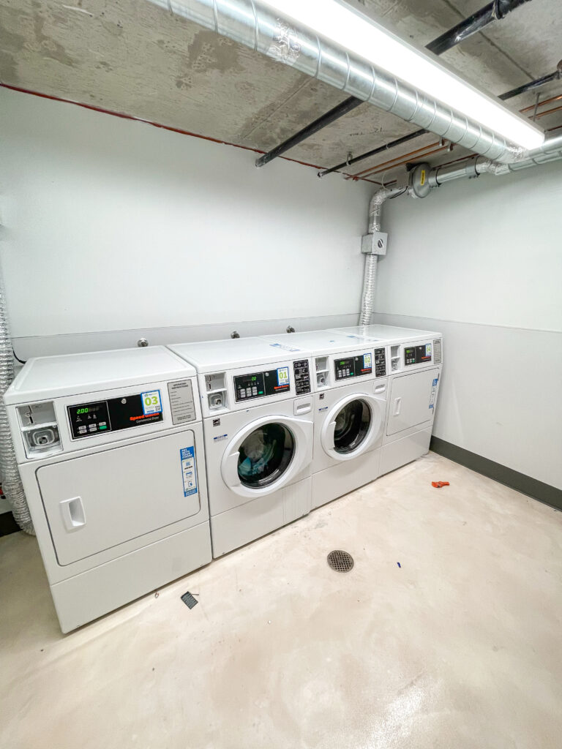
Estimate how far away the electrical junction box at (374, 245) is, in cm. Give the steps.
Opposite edges: (360, 244), (387, 244)
Actual size ~ 25.8 cm
Size in the image = 387 - 360 = 27 px
Focal length ~ 300 px
Distance from the camera = focal length * actual size / size in the image = 300 * 25.8 / 27 = 286.7 cm
